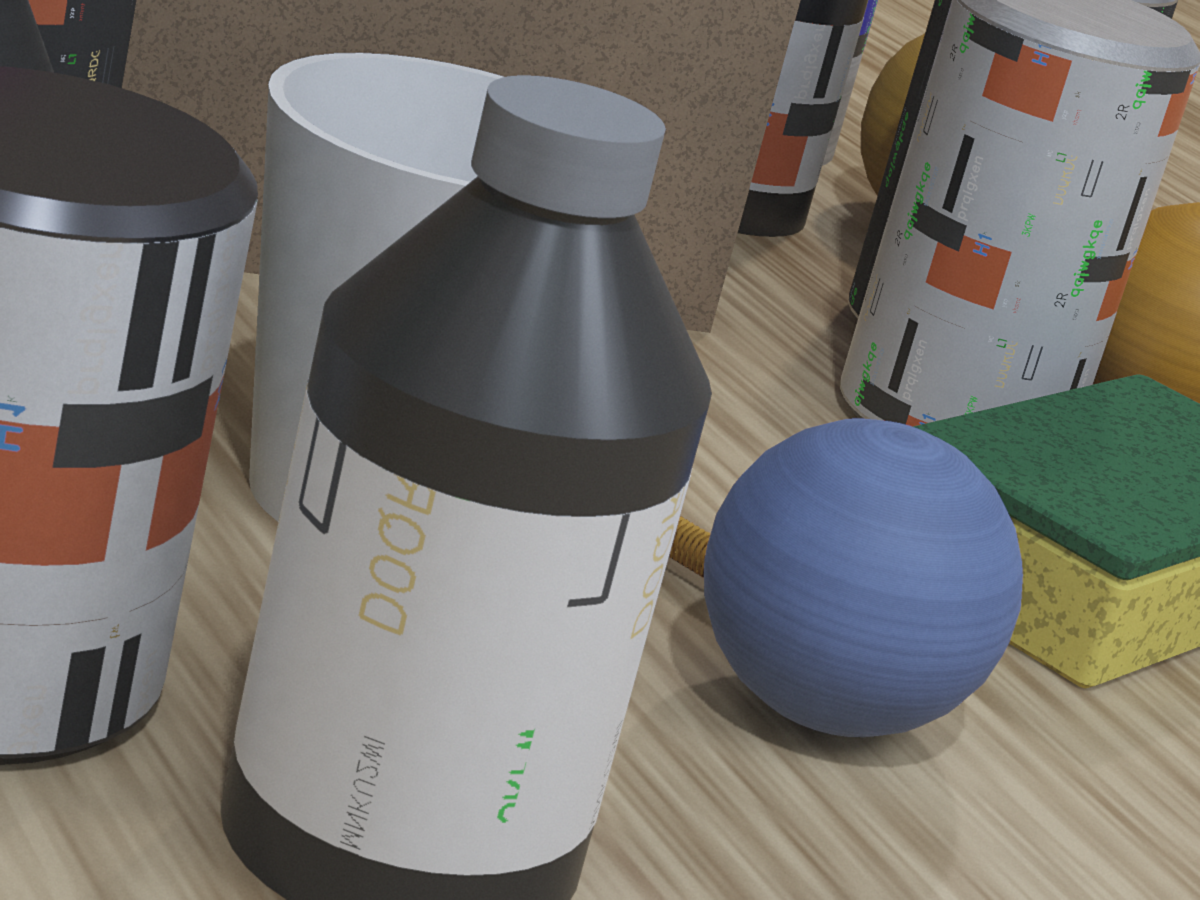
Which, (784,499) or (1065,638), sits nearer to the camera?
(784,499)

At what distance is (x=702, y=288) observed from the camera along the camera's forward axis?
0.765 m

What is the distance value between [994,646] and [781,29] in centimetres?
24.3

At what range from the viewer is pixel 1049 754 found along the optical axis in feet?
1.930

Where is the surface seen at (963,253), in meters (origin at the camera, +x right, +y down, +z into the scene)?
(0.094, -0.051, 0.699)

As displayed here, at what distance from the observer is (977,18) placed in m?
0.686

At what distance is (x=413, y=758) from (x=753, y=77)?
33.2 centimetres

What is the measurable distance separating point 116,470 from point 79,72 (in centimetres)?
15.7

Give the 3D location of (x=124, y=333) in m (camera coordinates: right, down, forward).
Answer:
(-0.080, -0.020, 0.456)

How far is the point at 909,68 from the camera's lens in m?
0.867

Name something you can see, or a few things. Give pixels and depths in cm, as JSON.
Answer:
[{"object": "bottle", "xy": [473, 528], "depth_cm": 43.7}, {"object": "sponge", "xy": [1097, 520], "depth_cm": 62.1}]

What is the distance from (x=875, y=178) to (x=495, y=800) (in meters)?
0.459

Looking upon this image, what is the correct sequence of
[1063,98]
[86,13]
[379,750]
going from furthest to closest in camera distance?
1. [1063,98]
2. [86,13]
3. [379,750]

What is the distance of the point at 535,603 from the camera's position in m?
0.444

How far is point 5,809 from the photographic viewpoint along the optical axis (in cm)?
47.8

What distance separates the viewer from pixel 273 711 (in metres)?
0.467

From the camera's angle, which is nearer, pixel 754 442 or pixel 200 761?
pixel 200 761

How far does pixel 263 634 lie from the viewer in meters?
0.471
